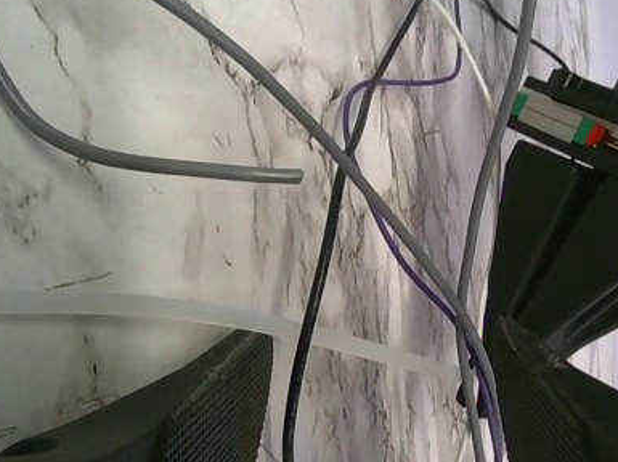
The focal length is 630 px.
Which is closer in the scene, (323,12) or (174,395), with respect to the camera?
(174,395)

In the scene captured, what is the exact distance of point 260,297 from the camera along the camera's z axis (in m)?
0.160

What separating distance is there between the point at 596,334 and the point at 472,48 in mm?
157

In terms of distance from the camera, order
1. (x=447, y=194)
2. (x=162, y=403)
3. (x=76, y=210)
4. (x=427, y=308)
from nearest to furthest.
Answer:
1. (x=162, y=403)
2. (x=76, y=210)
3. (x=427, y=308)
4. (x=447, y=194)

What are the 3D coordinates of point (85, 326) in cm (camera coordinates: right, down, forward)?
(-4.0, 1.8, 12.0)

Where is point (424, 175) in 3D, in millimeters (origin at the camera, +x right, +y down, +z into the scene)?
(44, -21, 240)

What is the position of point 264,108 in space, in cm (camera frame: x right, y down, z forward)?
(-1.1, -3.1, 16.6)

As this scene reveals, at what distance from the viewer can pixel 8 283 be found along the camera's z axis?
0.110 m

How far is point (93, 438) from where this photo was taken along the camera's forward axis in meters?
0.083

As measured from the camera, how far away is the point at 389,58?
218mm

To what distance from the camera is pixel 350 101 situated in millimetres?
201

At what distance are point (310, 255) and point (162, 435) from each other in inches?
3.82

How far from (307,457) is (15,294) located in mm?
91

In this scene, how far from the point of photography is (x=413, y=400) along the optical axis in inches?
8.66

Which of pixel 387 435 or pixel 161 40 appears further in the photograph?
pixel 387 435

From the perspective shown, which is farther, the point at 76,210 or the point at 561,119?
the point at 561,119

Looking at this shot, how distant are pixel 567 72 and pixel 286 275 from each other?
0.334 ft

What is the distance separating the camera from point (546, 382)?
9.8cm

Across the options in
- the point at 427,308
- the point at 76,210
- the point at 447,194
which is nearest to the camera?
the point at 76,210

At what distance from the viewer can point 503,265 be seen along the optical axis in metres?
0.178

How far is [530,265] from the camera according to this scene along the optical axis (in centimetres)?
17.1

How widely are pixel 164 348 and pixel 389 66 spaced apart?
13.4cm
